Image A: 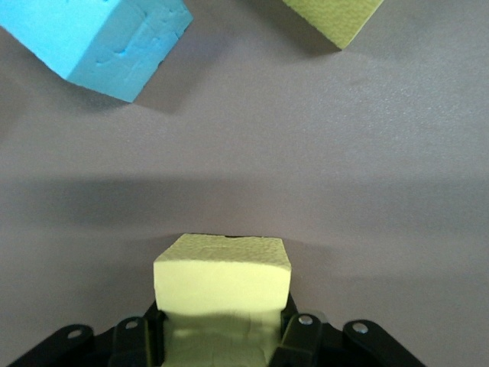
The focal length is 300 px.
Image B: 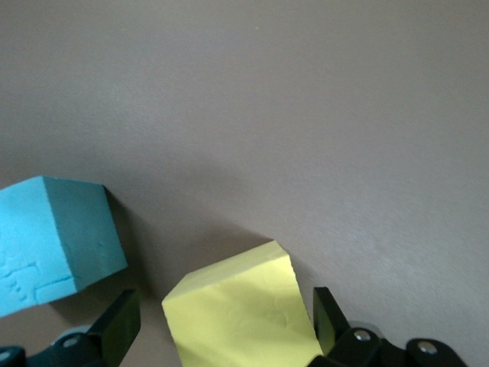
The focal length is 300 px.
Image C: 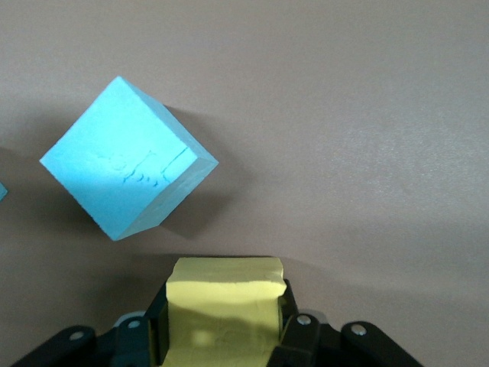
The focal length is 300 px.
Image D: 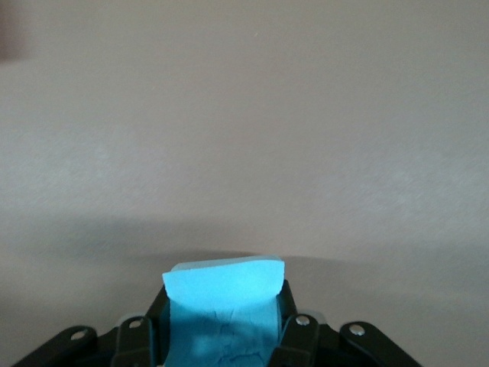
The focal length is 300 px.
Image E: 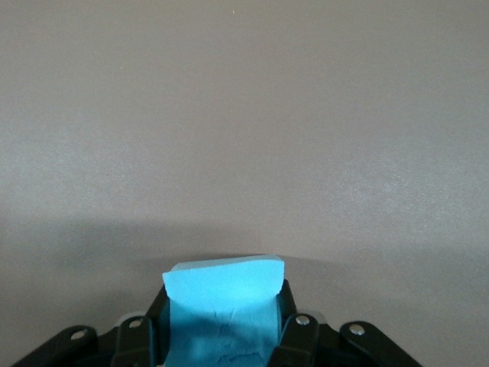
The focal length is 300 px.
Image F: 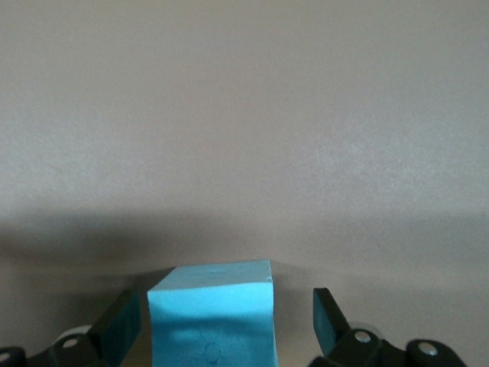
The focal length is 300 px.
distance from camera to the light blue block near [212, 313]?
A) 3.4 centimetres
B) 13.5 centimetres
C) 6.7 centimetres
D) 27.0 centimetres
B)

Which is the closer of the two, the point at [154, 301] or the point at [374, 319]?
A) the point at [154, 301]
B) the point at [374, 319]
A)

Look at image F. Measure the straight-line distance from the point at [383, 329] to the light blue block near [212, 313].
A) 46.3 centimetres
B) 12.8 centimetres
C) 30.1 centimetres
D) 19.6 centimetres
B)

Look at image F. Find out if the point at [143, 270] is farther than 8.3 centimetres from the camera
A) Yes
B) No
A)

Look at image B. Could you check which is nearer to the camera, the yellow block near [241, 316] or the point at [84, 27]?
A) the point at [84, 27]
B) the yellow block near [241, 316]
B)

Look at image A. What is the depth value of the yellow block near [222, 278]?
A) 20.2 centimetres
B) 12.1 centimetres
B)

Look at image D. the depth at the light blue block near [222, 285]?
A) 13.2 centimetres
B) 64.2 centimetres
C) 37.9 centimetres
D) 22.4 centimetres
A)

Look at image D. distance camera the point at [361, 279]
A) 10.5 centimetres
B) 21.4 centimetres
B)

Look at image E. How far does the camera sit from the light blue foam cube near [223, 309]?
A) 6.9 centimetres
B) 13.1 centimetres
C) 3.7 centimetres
B)

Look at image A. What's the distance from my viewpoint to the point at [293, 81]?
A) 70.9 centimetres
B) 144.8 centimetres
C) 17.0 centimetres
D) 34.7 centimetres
C)

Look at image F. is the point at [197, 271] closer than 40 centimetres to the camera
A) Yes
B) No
A)

